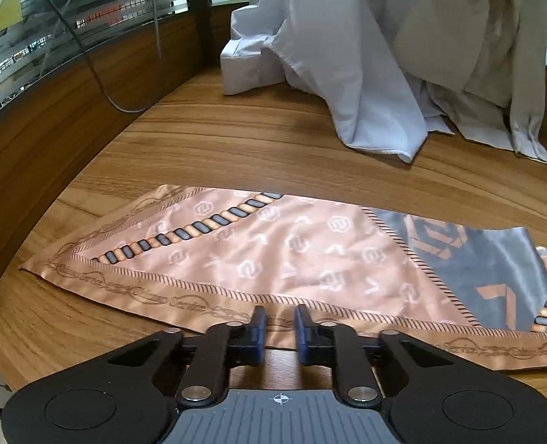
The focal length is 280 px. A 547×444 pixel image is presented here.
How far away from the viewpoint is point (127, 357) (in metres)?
0.074

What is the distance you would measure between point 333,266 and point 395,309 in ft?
0.167

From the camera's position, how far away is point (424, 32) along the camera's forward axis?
0.264 metres

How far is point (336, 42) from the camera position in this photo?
25.5 centimetres

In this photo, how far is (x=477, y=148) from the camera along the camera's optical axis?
28.6 centimetres

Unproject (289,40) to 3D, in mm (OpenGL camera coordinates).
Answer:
(18, 228, -302)

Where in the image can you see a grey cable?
(103, 91)

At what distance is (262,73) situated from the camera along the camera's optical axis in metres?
0.368

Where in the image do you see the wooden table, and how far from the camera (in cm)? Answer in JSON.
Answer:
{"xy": [245, 142], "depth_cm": 29.3}

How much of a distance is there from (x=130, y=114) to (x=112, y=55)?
96mm

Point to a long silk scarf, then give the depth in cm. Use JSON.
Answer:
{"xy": [284, 260], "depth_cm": 19.3}

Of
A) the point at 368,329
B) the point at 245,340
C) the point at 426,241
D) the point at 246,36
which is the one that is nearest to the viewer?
the point at 245,340

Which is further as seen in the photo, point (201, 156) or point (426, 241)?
point (201, 156)

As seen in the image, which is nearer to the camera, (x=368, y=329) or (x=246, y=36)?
(x=368, y=329)

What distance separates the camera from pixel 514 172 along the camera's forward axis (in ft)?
0.842

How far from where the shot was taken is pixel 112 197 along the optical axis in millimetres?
251

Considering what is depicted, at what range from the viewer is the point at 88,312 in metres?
0.170

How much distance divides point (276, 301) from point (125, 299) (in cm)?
10.7

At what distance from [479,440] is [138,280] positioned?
8.19 inches

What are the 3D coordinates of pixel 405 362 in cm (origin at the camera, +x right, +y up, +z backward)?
(3.8, -4.0, -6.9)
